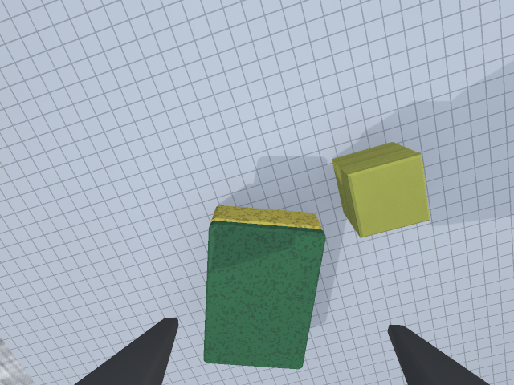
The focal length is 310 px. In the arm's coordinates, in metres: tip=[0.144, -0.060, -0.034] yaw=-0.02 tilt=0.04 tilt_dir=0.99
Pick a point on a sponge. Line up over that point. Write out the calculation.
Sponge: pixel (261, 285)
Where the gripper would land: (278, 285)
Gap right in the picture ≈ -0.009 m
Gap up in the picture ≈ 0.000 m
Picture right, in the arm's axes = (cos(yaw), sin(yaw)) = (cos(-0.02), sin(-0.02)) = (1.000, -0.020)
Picture up, in the arm's axes = (-sin(yaw), cos(yaw)) = (0.020, 1.000)
Move = gap right × picture right + gap up × picture up = -0.009 × (1.000, -0.020) + 0.000 × (0.020, 1.000) = (-0.009, 0.000) m
Goal = tip + move = (0.144, -0.060) + (-0.009, 0.000) = (0.135, -0.060) m
Length of the move = √((-0.009)² + 0.000²) = 0.009 m
Lined up before the move (within 0.02 m)? 0.009 < 0.02, so yes
